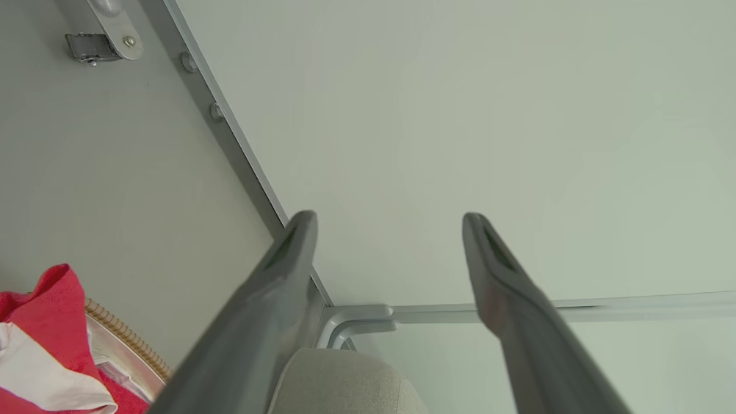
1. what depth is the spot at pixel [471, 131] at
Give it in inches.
Estimated at 23.0 inches.
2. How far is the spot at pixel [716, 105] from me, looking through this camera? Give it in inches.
It's roughly 18.8 inches from the lens.
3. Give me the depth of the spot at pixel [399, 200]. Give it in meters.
The spot at pixel [399, 200] sits about 0.706 meters away.
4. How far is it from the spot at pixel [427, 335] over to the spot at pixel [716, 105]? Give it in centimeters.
It's about 78.8 centimeters.
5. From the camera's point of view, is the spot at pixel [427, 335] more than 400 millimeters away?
Yep
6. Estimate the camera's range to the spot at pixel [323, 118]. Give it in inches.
Looks like 24.6 inches.
